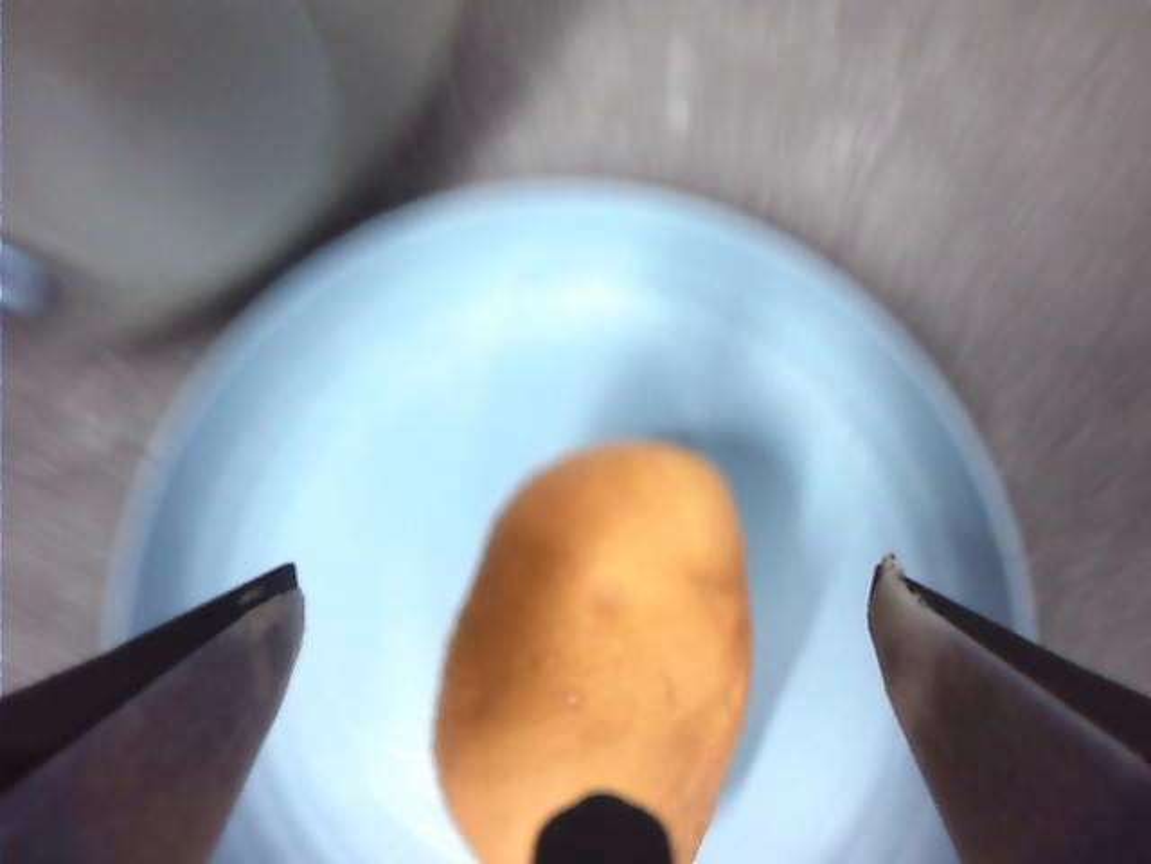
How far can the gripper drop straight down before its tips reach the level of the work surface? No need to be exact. 7 centimetres
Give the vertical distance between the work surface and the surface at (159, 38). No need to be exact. 9 centimetres
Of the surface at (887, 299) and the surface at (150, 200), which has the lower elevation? the surface at (887, 299)
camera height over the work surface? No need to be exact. 20 centimetres
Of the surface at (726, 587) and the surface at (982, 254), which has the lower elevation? the surface at (982, 254)
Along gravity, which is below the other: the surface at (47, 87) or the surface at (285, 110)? the surface at (285, 110)
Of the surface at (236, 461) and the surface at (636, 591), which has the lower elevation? the surface at (236, 461)
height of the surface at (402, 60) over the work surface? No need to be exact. 4 centimetres
